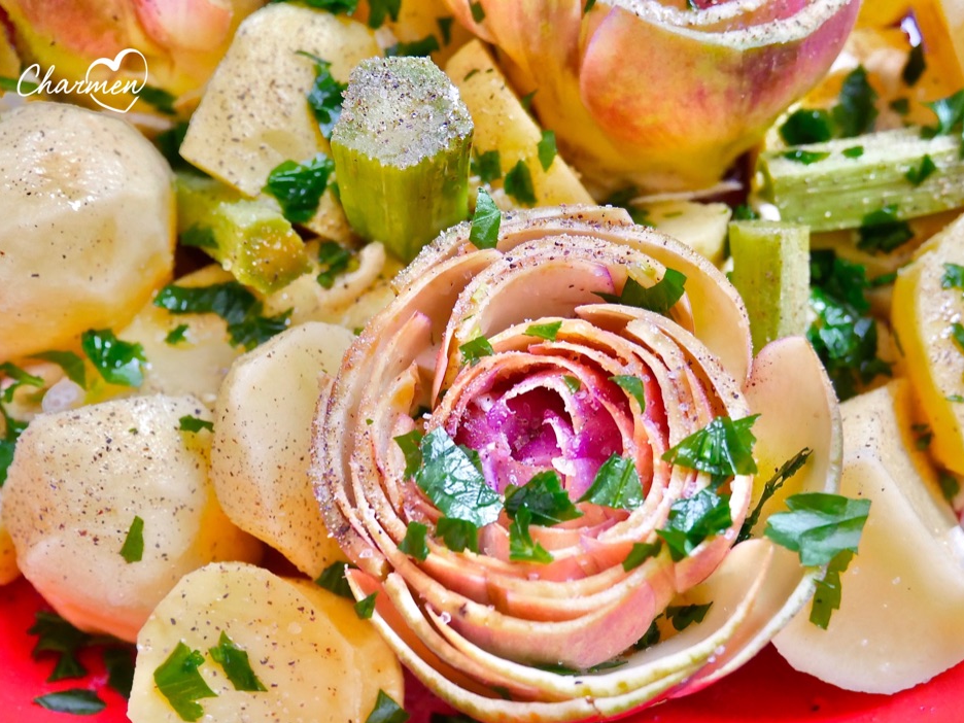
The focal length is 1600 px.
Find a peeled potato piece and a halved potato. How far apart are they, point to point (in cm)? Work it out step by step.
Peeled potato piece: at (899, 573), depth ≈ 19.5 cm
Halved potato: at (289, 699), depth ≈ 19.1 cm
Difference in the image plane ≈ 7.5 cm
Depth difference = 19.5 - 19.1 = 0.4 cm
Straight-line distance = sqrt(difference in the image plane^2 + depth difference^2) = sqrt(7.5^2 + 0.4^2) = 7.5 cm
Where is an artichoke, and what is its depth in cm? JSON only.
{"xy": [567, 468], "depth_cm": 17.9}
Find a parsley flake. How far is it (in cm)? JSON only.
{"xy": [819, 525], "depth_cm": 18.3}
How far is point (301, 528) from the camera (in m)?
0.194
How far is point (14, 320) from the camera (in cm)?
19.8
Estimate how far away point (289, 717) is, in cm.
19.1
